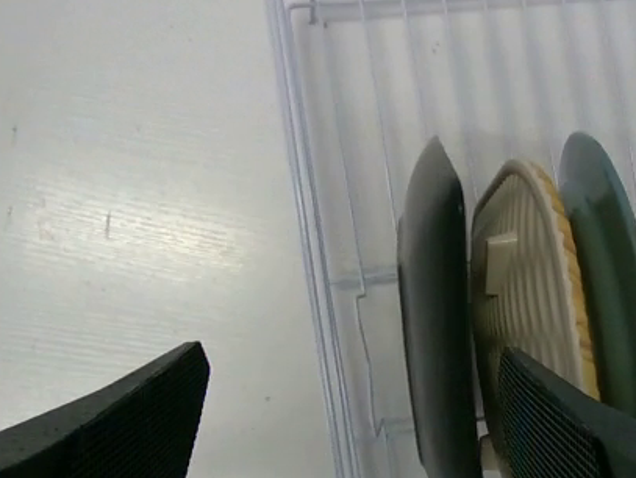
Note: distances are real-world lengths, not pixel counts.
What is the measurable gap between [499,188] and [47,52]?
12.78 inches

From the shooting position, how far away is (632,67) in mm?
454

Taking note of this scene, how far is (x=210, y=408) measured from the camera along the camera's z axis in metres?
0.42

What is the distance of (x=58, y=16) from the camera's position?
445 mm

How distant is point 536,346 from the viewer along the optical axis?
0.24 meters

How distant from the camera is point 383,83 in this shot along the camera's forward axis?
1.466 ft

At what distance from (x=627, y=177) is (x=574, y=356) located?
0.28 m

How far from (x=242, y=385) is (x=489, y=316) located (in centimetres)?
19.9

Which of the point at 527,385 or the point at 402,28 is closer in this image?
the point at 527,385

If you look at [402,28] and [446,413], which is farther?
[402,28]

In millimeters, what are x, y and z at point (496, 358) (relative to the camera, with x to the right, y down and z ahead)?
(82, 55, 273)

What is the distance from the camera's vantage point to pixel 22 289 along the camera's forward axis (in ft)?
1.39

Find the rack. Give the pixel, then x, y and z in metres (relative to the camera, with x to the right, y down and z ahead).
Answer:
[330, 216], at (0.010, -0.015, 0.434)

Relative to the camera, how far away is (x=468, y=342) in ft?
0.75

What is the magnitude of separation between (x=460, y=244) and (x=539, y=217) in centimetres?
4.4

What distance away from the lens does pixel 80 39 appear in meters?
0.44

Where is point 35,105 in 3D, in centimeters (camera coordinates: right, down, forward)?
(-19.0, -9.0, 43.7)

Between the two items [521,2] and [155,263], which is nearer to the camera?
[155,263]
